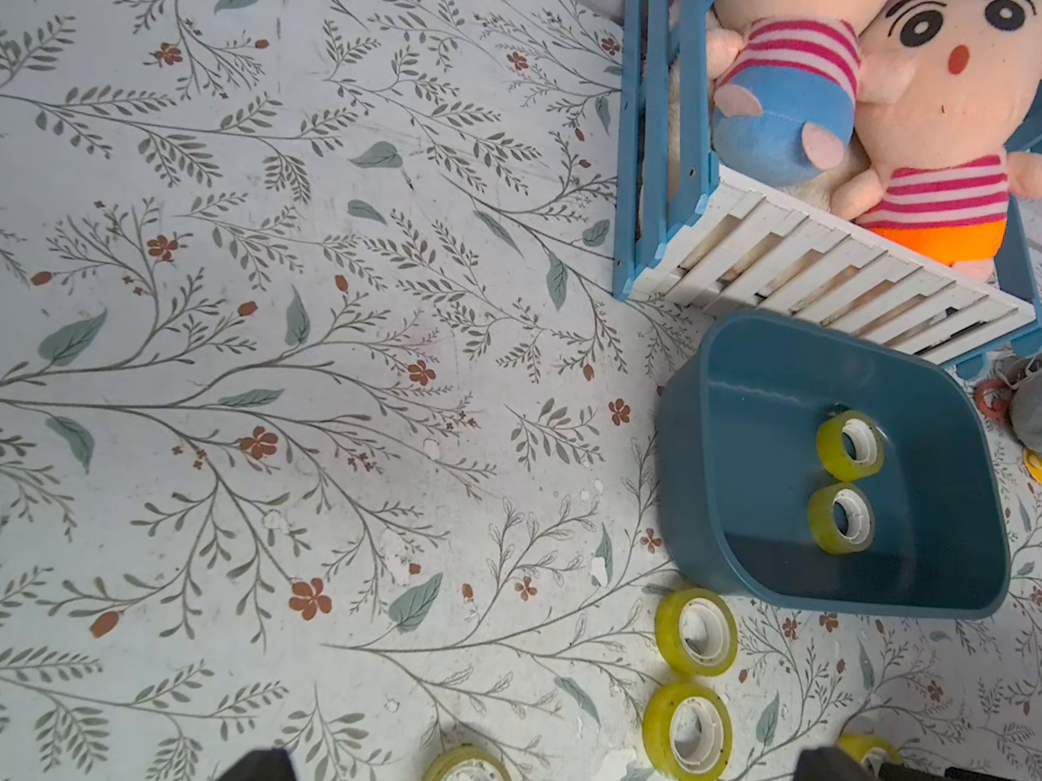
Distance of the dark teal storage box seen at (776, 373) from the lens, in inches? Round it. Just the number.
16

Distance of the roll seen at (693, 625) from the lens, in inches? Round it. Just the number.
14

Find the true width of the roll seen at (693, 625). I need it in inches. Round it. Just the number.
2

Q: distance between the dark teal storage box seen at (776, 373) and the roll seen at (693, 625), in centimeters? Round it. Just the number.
18

